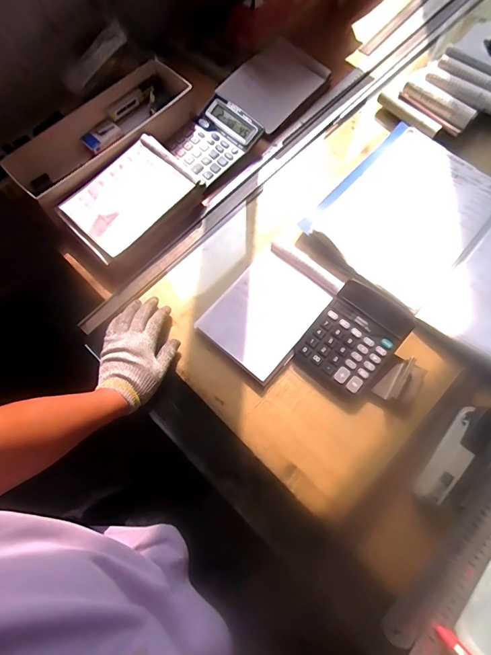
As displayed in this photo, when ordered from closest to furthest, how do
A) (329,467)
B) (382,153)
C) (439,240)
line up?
(329,467) → (439,240) → (382,153)

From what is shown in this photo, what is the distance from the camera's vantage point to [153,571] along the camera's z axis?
0.338m

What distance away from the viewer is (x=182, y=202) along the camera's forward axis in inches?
26.76

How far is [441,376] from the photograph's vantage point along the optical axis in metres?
0.564

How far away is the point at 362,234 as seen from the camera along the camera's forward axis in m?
0.650

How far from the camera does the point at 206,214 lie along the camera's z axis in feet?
2.302

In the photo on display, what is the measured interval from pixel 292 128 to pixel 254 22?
0.744 feet

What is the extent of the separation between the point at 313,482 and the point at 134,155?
631 millimetres

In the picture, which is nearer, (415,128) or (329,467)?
(329,467)

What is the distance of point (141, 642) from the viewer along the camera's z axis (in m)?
0.230

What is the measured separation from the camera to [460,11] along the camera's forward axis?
2.985ft

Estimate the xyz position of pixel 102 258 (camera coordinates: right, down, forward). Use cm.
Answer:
(-23.9, -11.5, 63.9)

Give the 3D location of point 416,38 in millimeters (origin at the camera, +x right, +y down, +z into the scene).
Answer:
(392, -661, 874)

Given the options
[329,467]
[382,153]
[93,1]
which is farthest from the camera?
[93,1]

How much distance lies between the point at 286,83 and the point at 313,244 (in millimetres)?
394

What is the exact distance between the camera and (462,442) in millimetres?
492

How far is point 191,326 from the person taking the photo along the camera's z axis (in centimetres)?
62.2

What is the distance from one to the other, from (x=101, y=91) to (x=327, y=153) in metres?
0.460

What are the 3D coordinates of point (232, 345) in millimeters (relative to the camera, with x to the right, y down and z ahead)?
(-20, 28, 569)

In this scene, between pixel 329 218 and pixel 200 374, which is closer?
pixel 200 374

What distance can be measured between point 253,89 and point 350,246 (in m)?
0.426

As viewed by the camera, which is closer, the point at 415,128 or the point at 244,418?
the point at 244,418

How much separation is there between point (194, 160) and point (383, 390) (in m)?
0.544
